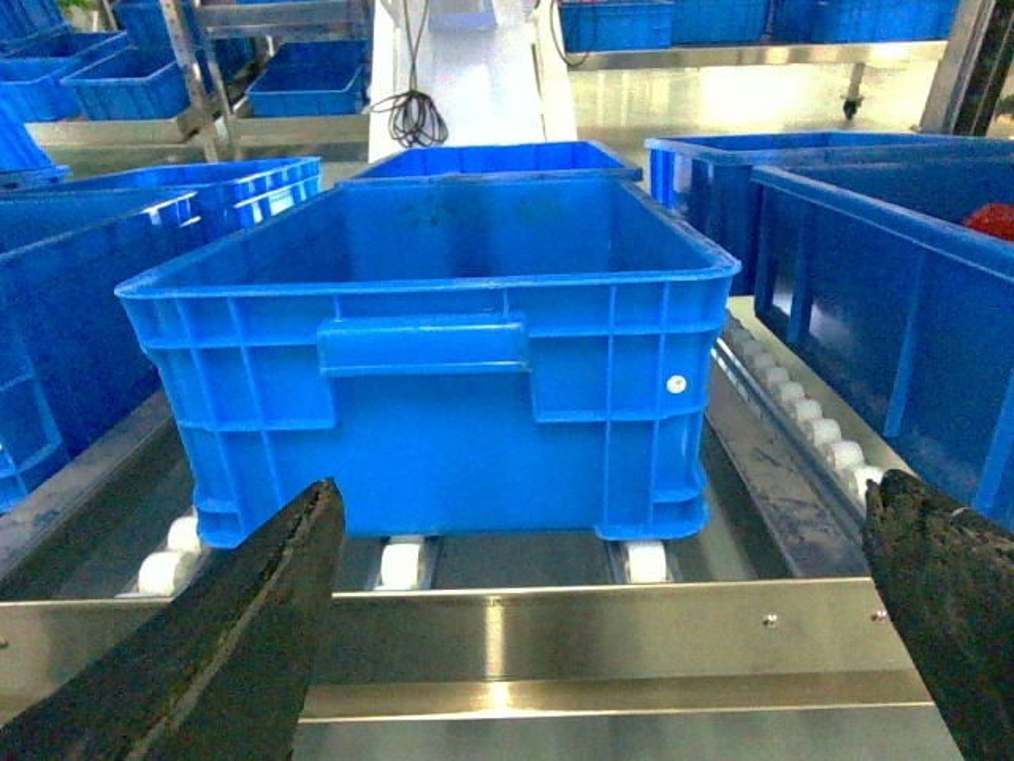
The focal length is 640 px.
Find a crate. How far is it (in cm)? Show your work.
Position in the image: (484, 357)
Edges: (159, 365), (708, 354)
Size in pixels = sqrt((708 - 159)^2 + (365 - 354)^2) = 549 px
Physical size: about 29.6 cm
Distance = focal length * physical size / size in pixels = 640 * 29.6 / 549 = 34.5 cm
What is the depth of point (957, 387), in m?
0.386
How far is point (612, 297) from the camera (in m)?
0.311
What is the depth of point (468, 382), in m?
0.338
